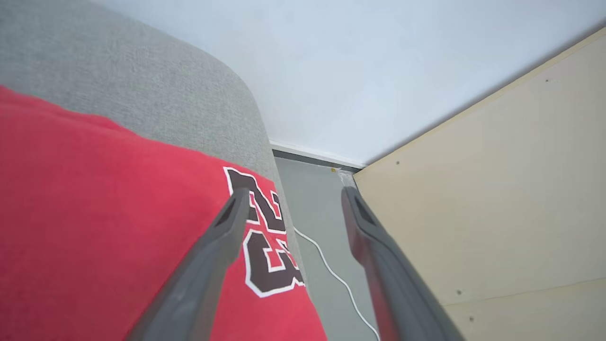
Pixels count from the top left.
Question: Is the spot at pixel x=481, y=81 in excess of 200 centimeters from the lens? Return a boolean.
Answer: false

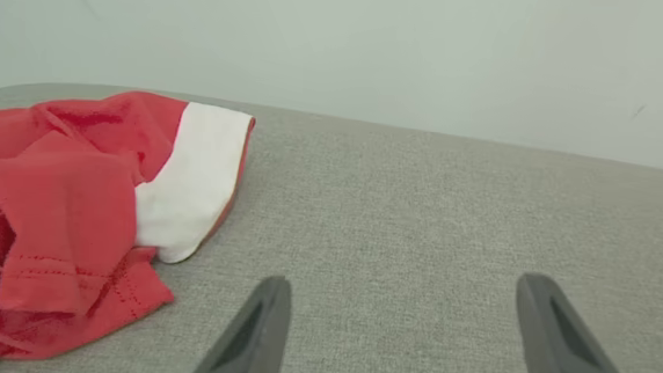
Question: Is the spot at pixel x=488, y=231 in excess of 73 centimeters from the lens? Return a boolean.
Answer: false

